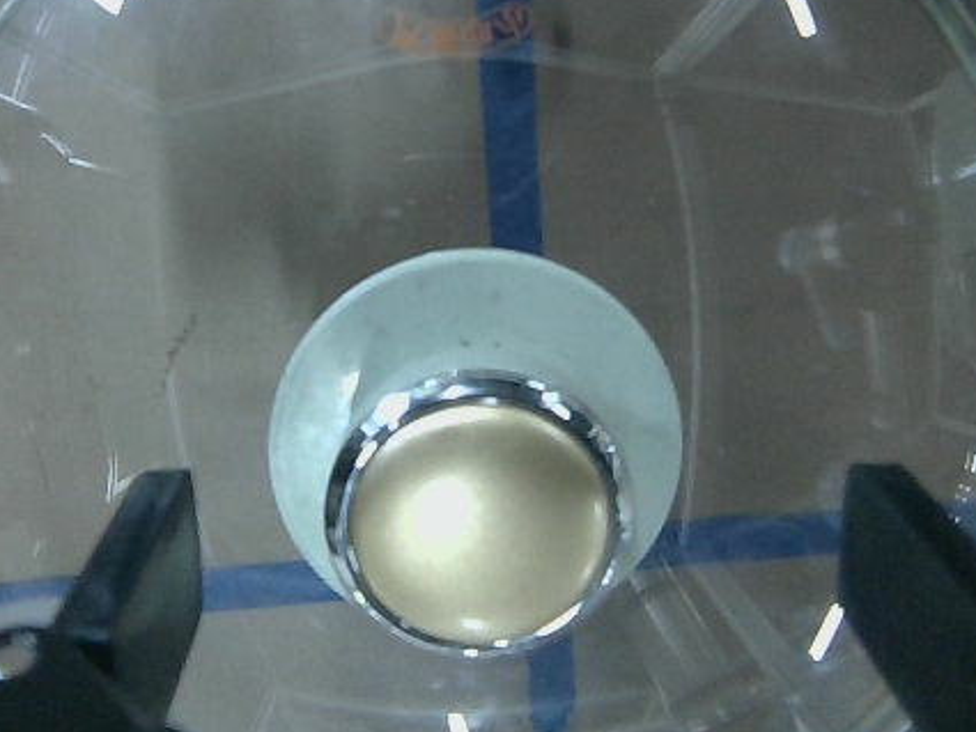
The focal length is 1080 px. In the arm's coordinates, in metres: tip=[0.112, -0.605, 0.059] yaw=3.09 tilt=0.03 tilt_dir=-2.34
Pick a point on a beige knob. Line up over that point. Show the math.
Beige knob: at (481, 505)
Where the gripper would land: (518, 497)
Offset right in the image: about -0.006 m
Offset up in the image: about 0.005 m
Image right, in the arm's axes = (cos(yaw), sin(yaw)) = (cos(3.09), sin(3.09)) = (-0.999, 0.052)
Image up, in the arm's axes = (-sin(yaw), cos(yaw)) = (-0.052, -0.999)
Move = offset right * image right + offset up * image up = -0.006 * (-0.999, 0.052) + 0.005 * (-0.052, -0.999) = (0.006, -0.005) m
New position = tip + move = (0.112, -0.605) + (0.006, -0.005) = (0.118, -0.610) m
Distance to move = sqrt(0.006^2 + (-0.005)^2) = 0.008 m
Lined up before the move (within 0.02 m)? 0.008 < 0.02, so yes
